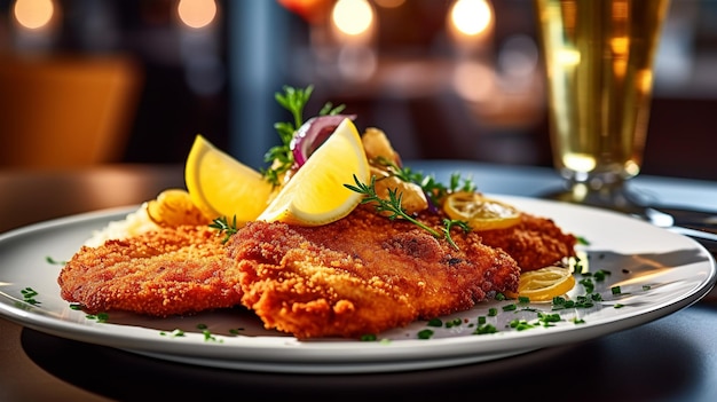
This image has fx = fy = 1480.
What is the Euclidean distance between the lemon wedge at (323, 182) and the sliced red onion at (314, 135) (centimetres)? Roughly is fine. roughly 6cm
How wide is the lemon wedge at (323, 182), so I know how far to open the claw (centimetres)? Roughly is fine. roughly 3cm
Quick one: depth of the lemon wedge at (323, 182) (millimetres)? roughly 697mm
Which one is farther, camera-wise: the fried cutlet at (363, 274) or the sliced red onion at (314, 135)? the sliced red onion
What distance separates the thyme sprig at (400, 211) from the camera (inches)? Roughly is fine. roughly 27in
